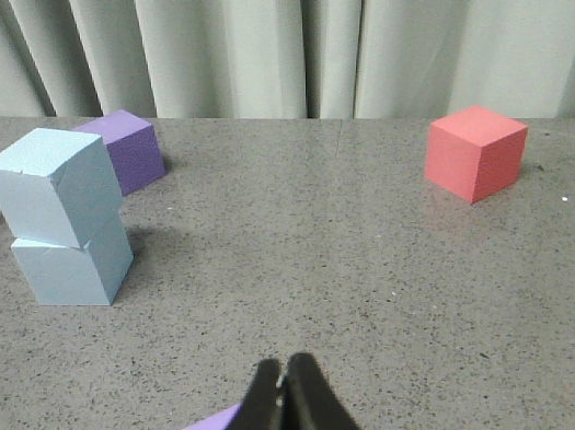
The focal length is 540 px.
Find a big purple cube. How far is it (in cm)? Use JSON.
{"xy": [128, 136], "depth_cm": 53.0}
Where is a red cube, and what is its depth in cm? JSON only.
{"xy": [476, 142], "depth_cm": 46.9}
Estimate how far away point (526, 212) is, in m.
0.483
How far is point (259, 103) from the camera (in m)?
0.676
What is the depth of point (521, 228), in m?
0.467
